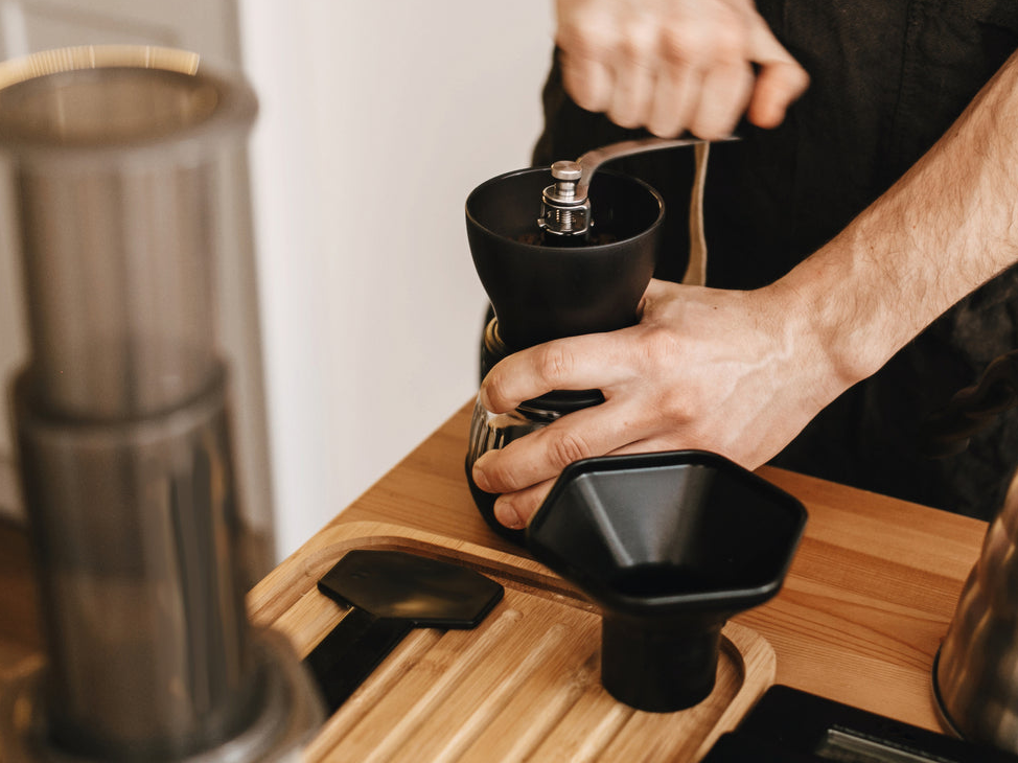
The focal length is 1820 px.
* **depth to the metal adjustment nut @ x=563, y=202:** 32.4 inches
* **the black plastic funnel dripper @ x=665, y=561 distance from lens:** 30.3 inches
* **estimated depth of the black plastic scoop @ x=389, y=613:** 31.6 inches
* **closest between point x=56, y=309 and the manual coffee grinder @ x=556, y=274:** point x=56, y=309
